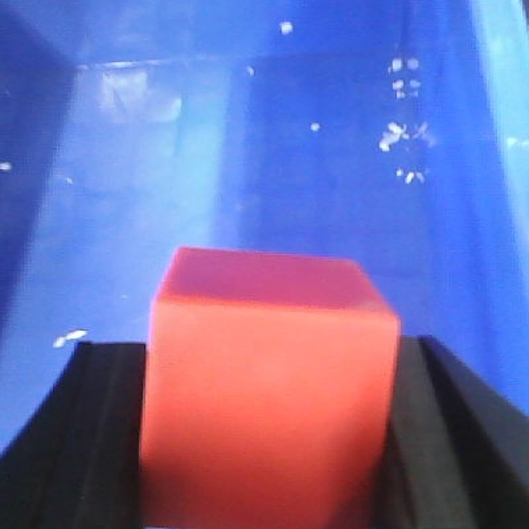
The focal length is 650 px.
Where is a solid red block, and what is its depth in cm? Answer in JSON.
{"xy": [273, 348], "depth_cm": 9.1}
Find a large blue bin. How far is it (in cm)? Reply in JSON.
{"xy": [76, 95], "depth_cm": 48.9}
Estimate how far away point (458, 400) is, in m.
0.099
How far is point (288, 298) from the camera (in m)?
0.094
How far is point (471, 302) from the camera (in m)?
0.285
